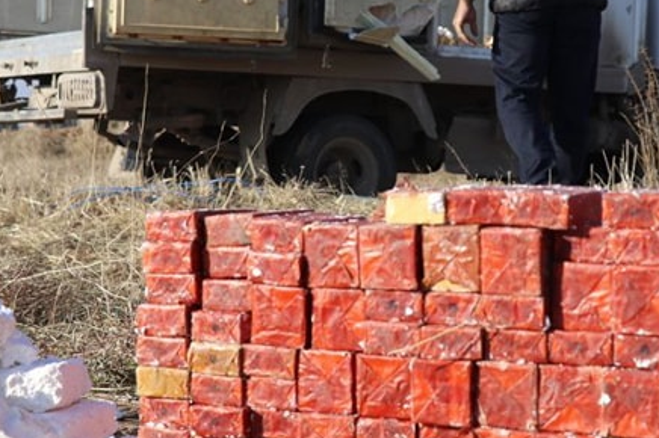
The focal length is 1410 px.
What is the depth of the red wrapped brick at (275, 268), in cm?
365.8
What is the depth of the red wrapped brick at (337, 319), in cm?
357.8
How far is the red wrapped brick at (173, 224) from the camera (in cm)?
383.4
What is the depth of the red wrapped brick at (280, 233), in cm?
366.2
